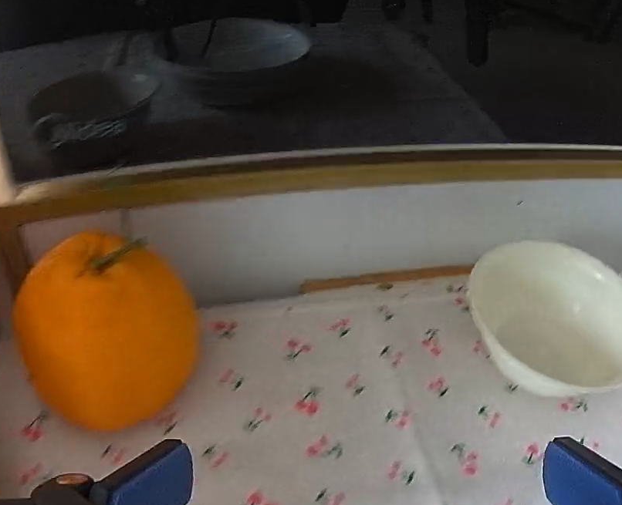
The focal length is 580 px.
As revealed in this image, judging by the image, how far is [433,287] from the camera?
0.364 meters

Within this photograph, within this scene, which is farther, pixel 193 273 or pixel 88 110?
pixel 193 273

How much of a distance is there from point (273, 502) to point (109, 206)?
0.589ft

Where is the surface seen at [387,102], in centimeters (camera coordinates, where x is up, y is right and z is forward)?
(6.8, 3.3, 25.0)

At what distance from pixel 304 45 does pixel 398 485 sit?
207 millimetres

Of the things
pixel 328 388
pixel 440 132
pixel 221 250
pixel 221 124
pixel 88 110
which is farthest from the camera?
pixel 221 250

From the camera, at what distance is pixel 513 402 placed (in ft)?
0.990

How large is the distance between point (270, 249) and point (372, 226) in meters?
0.065

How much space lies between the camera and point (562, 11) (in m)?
0.236

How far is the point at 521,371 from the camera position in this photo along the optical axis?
0.915ft

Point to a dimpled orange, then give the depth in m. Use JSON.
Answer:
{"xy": [106, 331], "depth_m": 0.235}

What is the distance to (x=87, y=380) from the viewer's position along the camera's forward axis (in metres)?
0.236

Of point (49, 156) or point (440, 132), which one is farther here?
point (440, 132)

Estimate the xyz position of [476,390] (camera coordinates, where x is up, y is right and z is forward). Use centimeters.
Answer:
(-7.7, 9.2, 30.6)

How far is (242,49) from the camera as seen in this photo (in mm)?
221

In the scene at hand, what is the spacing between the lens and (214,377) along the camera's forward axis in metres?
0.304

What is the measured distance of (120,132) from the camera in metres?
0.231

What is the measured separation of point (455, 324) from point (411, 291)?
36 millimetres
